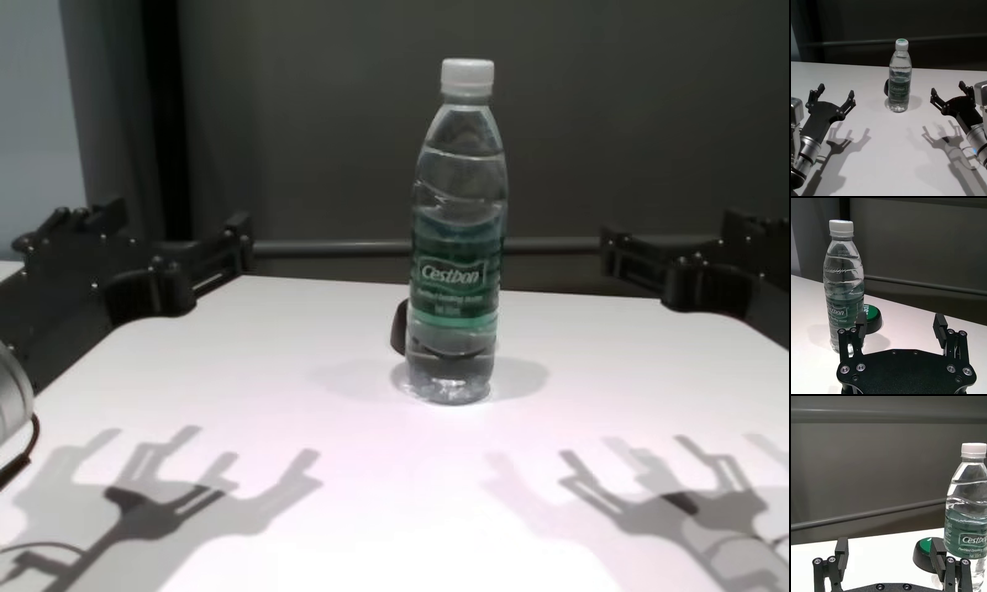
How much farther away does the spot at (819,458) sit than the bottle seen at (969,518) (centimeters)? Just the number. 51.4
Range to the spot at (838,563) (centimeters)? Just the number. 14.5
Looking from the camera, how much further away is the spot at (839,463) than the spot at (973,475) (centimeters)? Just the number. 55.9
